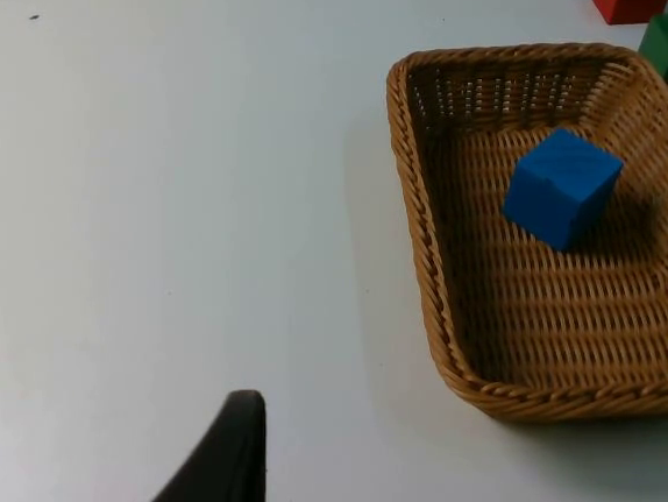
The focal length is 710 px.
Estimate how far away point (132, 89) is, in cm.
64.1
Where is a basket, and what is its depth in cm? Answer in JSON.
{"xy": [545, 336], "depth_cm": 44.9}
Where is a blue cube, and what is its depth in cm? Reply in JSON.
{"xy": [563, 182], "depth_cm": 46.0}
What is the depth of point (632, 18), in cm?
67.3
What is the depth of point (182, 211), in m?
0.541
